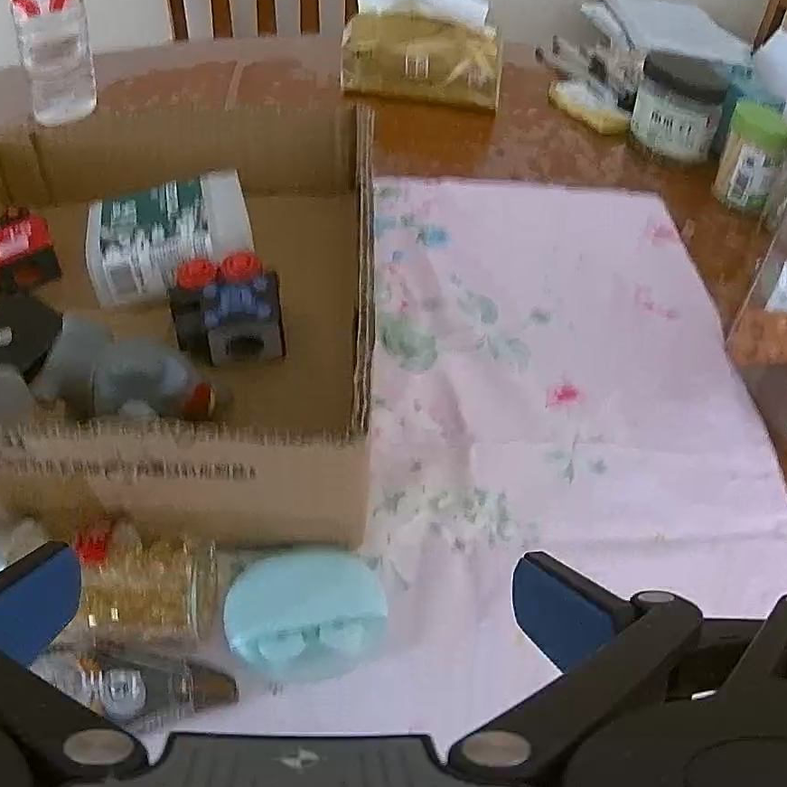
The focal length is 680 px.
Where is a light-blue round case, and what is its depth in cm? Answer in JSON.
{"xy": [304, 613], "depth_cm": 22.9}
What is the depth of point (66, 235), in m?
0.397
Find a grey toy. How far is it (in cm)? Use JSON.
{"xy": [124, 374], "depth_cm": 24.8}
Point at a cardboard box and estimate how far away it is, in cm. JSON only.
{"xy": [106, 473], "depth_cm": 22.4}
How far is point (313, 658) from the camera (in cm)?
22.5
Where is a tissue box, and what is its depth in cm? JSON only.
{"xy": [422, 58], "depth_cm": 48.7}
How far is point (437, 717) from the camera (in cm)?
22.1
